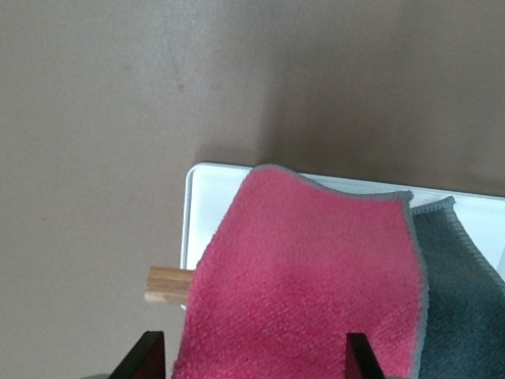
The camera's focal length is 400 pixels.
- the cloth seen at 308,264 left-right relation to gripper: right
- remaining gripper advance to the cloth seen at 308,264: 1.2 cm
